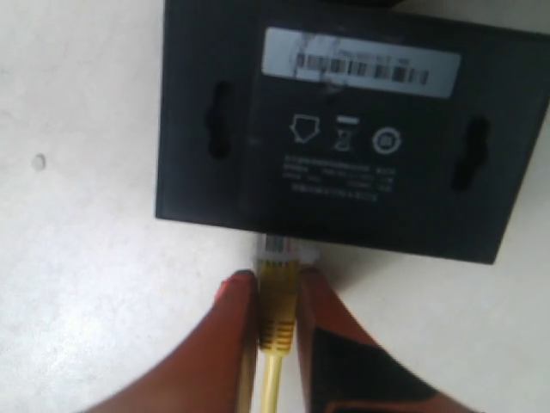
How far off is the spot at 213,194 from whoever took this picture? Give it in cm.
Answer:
roughly 9.7 cm
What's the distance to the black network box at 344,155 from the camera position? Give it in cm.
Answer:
roughly 9.3 cm
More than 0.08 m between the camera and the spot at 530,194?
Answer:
yep
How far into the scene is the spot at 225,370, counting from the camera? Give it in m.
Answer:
roughly 0.071 m
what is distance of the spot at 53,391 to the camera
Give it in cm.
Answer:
roughly 14.6 cm
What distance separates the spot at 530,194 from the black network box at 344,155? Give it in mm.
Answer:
roughly 64 mm
